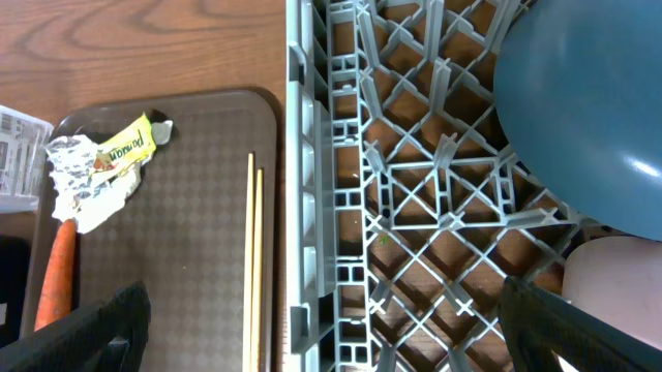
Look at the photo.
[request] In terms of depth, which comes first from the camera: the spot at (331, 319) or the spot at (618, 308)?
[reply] The spot at (331, 319) is closer to the camera.
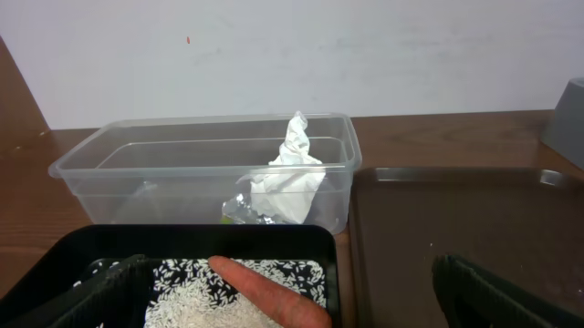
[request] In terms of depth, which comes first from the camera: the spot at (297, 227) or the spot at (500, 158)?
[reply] The spot at (297, 227) is closer to the camera.
